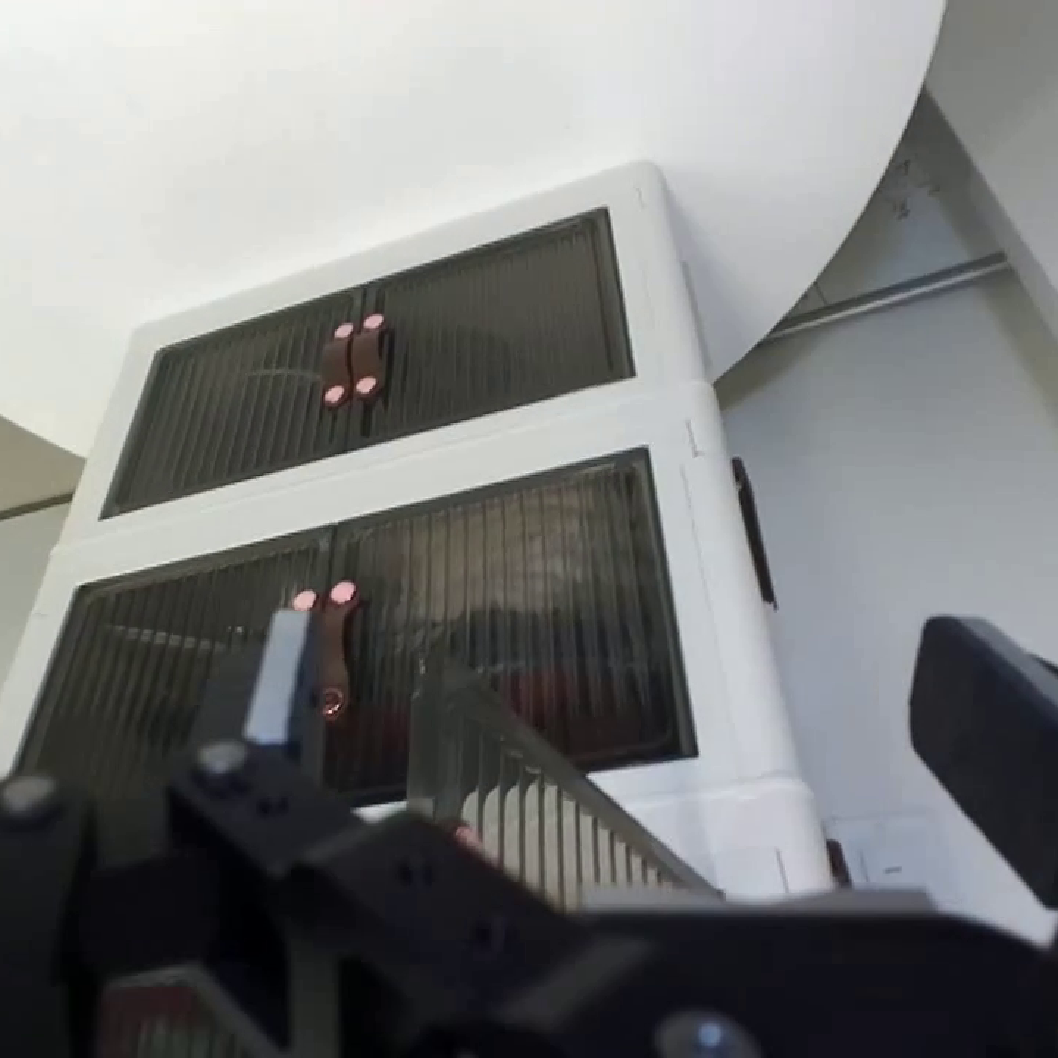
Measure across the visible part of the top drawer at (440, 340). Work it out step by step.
Physical span ~ 37.7 cm
Edges: (133, 423), (619, 292)
Apparent span = sqrt((619 - 133)**2 + (423 - 292)**2) = 503 px
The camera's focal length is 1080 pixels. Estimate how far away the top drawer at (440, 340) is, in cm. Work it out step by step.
Distance = focal length * physical span / apparent span = 1080 * 37.7 / 503 = 80.9 cm
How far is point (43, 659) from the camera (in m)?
0.68
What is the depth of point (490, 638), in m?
0.55
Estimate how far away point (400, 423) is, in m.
0.70
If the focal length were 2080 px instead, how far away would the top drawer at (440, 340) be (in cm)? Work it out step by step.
Distance = focal length * physical span / apparent span = 2080 * 37.7 / 503 = 155.9 cm
